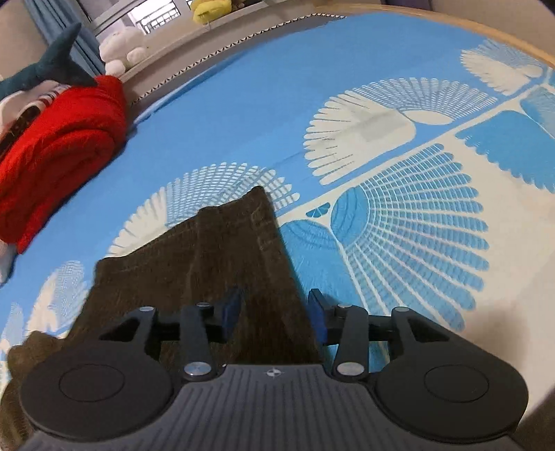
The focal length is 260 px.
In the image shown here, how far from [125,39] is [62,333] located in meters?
1.12

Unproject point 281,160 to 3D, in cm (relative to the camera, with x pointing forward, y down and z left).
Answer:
(28.2, -8.2, -0.7)

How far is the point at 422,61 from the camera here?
31.0 cm

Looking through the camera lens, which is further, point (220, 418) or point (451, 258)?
point (451, 258)

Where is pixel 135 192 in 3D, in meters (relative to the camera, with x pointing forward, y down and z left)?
(0.387, -0.069, 0.231)

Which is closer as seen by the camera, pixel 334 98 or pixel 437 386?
pixel 437 386

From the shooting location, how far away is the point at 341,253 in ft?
0.63

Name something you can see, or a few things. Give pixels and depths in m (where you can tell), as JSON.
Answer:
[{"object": "folded red knit", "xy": [59, 146], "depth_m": 0.443}, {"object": "shark plush", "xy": [52, 66]}, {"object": "pants", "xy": [222, 250], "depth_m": 0.230}]

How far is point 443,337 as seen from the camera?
0.07 meters

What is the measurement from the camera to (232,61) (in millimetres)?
643

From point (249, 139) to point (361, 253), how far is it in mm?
228

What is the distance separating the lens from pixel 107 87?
2.072 ft

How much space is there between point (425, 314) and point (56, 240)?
69.4 cm

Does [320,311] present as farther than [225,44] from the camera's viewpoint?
No

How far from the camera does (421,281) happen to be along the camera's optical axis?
156mm

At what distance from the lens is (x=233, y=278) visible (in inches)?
8.15

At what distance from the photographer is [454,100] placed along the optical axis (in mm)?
238

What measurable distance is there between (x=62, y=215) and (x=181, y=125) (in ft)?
1.38
